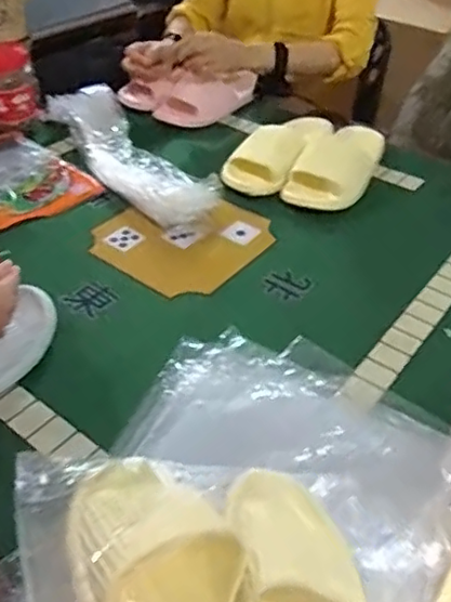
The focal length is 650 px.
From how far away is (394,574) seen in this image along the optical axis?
0.54m

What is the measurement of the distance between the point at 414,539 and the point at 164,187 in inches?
20.84

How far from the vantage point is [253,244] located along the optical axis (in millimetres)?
872

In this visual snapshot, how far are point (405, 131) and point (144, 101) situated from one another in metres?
0.47

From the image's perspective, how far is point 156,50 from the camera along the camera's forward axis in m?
1.11

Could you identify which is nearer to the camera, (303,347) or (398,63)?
(303,347)

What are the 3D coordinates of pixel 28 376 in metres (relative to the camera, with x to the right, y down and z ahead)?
(-0.202, 0.074, 0.685)

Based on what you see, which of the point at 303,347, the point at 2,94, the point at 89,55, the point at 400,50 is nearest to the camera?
the point at 303,347

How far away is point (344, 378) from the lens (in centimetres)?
69.6

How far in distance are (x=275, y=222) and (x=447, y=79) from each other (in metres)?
0.38

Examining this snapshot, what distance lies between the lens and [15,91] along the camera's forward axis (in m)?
1.03

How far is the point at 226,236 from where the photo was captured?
881 millimetres

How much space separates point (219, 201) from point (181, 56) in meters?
0.33

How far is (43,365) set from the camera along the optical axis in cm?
70.0

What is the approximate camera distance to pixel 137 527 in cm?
45.1

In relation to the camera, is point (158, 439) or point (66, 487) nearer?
point (66, 487)

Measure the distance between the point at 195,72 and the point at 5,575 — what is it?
0.86 metres

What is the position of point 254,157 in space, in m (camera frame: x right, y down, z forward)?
(0.044, -0.220, 0.976)

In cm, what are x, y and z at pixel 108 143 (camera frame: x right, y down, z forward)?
(-18.3, -24.9, 100.4)

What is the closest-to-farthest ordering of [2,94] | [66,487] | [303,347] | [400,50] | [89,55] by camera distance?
[66,487]
[303,347]
[2,94]
[89,55]
[400,50]

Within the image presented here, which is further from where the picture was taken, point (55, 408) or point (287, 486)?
point (55, 408)

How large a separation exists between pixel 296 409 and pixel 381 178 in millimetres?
474

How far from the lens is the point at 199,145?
1.07 m
